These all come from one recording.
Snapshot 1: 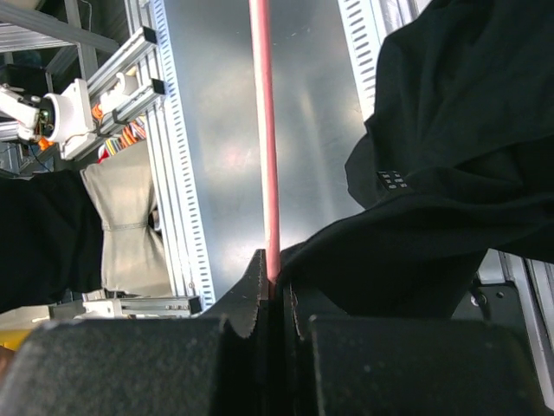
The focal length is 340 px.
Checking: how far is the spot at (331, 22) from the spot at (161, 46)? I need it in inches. 14.9 in
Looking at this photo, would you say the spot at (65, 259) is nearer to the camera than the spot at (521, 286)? No
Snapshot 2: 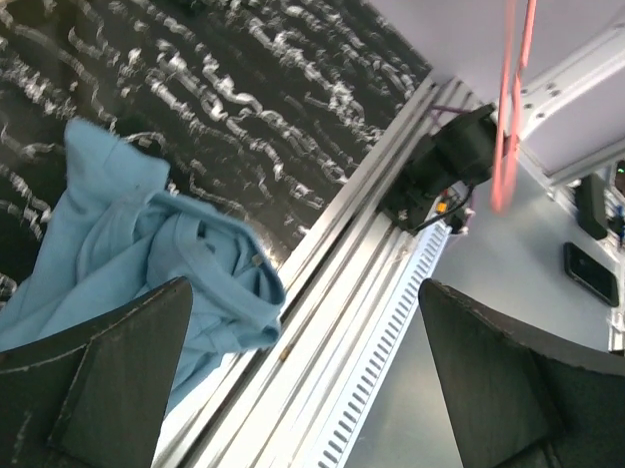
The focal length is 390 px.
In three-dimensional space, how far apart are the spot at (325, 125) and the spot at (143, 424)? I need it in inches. 19.4 in
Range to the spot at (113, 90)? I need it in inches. 16.5 in
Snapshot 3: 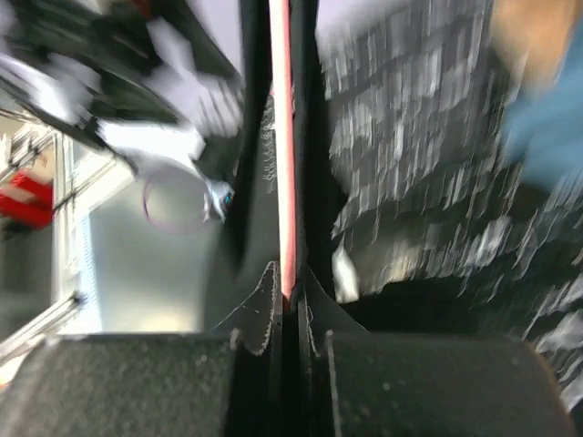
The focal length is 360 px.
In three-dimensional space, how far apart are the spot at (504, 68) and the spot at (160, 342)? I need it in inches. 25.6 in
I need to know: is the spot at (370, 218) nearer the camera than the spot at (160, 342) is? No
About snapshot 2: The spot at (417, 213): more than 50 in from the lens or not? No
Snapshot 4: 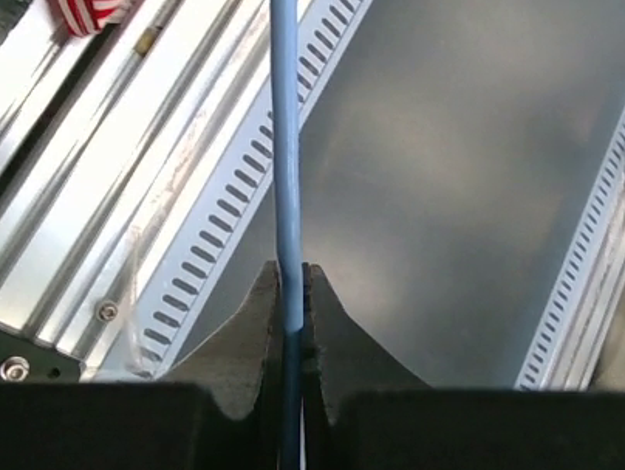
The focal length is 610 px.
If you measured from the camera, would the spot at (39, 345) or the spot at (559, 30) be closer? The spot at (39, 345)
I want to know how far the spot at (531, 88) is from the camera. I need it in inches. 21.2 in
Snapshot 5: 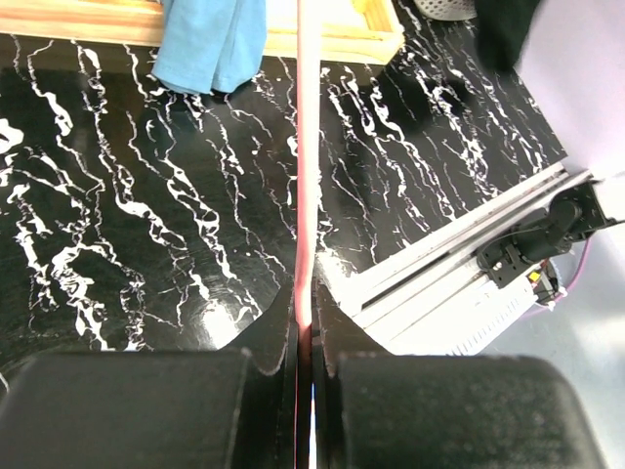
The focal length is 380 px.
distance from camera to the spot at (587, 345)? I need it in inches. 24.1 in
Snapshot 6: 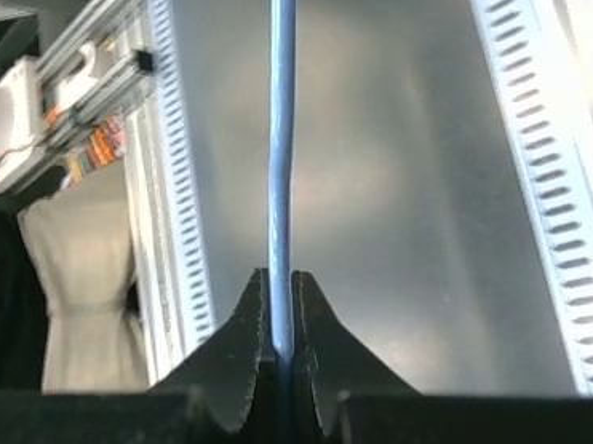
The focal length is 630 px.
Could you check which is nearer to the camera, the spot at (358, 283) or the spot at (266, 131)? The spot at (358, 283)
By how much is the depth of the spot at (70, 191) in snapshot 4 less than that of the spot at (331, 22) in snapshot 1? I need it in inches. 4.8 in
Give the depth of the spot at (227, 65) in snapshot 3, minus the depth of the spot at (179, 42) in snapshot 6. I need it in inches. -11.4 in
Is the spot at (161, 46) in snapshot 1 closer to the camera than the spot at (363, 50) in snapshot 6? No
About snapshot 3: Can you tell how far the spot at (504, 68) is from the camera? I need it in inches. 21.1 in
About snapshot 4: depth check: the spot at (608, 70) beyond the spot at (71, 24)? Yes
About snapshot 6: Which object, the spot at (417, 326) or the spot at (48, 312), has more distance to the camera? The spot at (48, 312)
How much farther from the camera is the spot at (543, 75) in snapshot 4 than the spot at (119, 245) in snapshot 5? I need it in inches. 6.5 in
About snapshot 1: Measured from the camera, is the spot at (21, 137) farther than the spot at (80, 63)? No
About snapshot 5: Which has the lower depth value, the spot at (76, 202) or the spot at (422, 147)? The spot at (76, 202)
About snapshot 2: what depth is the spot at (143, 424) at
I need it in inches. 4.2 in
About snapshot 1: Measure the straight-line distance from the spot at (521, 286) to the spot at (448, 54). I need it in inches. 9.6 in
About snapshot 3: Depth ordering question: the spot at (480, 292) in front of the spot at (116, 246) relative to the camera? Yes
